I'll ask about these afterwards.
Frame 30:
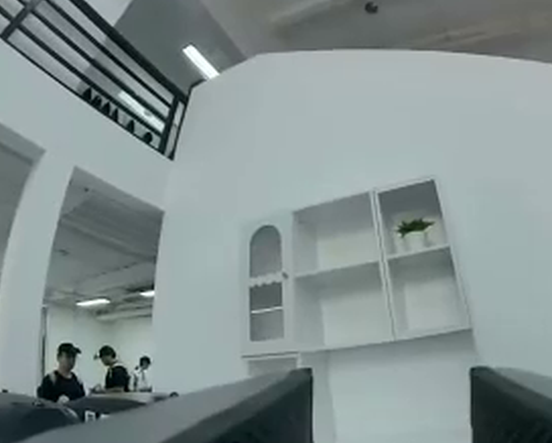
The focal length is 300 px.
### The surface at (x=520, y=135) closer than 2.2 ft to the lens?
Nope.

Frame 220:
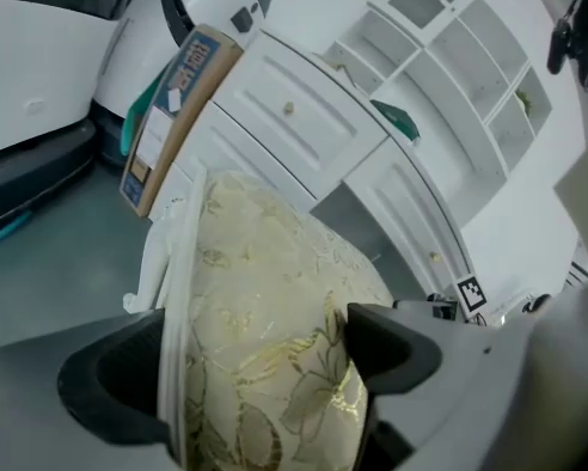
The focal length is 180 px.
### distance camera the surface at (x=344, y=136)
Approx. 1.2 ft.

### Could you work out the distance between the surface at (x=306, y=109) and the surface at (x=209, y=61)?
Approx. 0.9 ft.

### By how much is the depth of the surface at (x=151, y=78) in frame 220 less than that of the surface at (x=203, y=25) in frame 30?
11.4 ft.

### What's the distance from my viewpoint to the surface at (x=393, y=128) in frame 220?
Approx. 1.1 ft.

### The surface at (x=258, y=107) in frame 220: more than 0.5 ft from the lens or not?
Yep.

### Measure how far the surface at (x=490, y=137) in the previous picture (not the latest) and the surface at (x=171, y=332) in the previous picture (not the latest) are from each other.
Approx. 7.5 ft.

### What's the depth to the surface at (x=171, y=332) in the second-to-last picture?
Approx. 6.9 ft.

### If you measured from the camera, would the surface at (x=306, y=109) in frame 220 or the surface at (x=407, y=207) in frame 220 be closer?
The surface at (x=306, y=109) in frame 220.

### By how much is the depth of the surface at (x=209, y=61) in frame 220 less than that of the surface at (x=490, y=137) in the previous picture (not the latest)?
3.1 ft.

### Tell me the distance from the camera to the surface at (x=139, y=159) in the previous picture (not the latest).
Approx. 8.2 ft.

